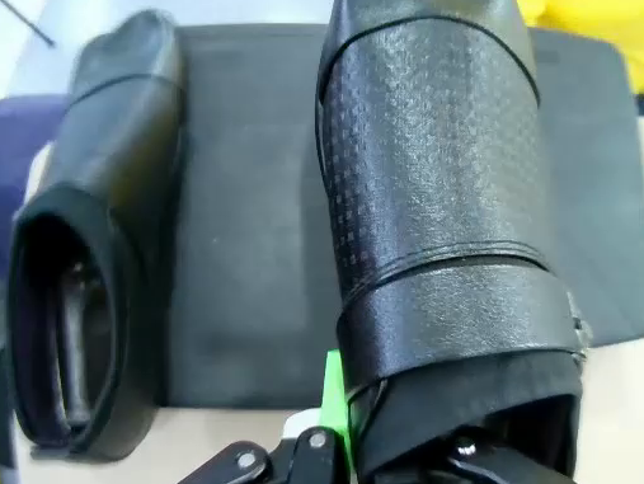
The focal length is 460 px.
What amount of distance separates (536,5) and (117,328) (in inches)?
21.20

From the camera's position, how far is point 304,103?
287mm

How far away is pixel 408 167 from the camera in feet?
0.35

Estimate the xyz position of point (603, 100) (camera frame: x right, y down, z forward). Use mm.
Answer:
(221, -114, 305)

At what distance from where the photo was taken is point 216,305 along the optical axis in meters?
0.27

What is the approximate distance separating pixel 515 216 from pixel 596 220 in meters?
0.25

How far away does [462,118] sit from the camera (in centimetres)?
11.0

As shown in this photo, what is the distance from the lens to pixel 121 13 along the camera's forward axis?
160.8 cm

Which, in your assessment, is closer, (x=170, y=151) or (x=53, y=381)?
(x=53, y=381)

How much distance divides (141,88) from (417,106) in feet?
0.63

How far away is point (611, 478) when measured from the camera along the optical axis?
0.31 m

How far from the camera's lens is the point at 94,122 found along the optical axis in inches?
9.07

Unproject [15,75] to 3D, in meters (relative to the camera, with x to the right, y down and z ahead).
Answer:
(-1.262, -0.679, 1.504)

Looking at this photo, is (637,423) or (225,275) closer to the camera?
(225,275)

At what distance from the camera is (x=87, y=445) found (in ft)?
0.55

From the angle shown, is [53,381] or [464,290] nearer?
[464,290]

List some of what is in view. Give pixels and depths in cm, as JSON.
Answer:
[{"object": "held shoe", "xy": [437, 222], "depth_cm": 10.1}]

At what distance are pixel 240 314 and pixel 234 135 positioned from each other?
0.364 feet
